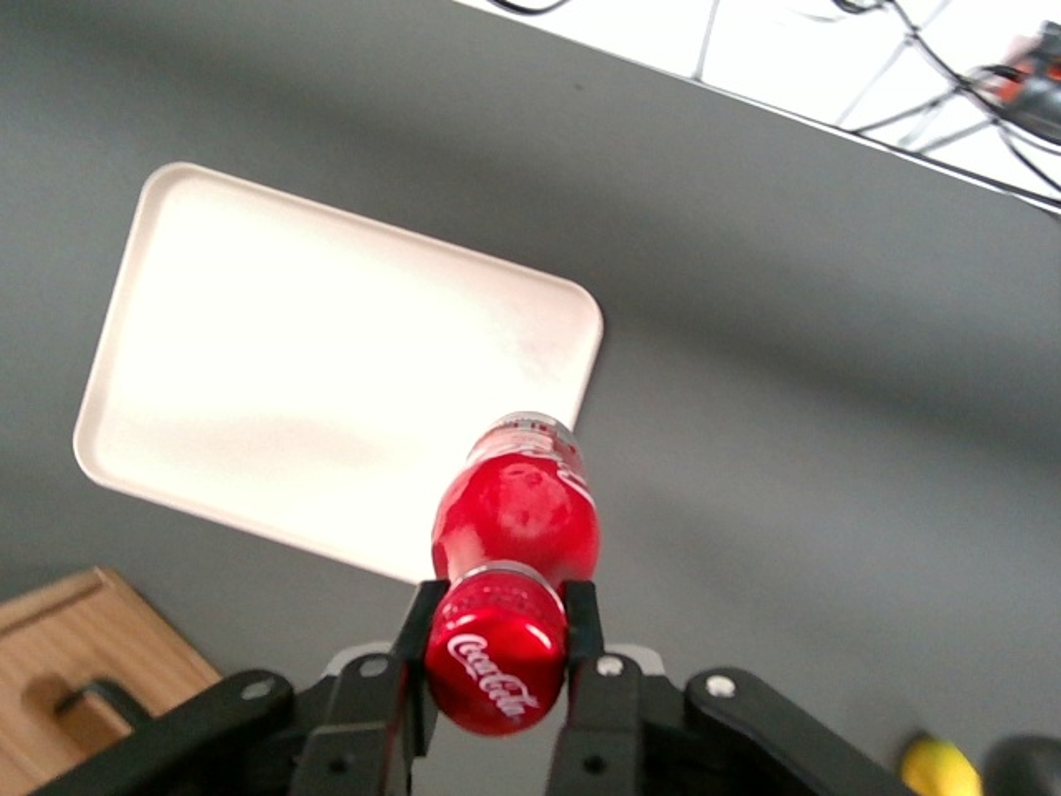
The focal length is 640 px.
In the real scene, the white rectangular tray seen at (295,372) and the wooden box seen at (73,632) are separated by 242 mm, point to point.
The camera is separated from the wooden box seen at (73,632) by 454 mm.
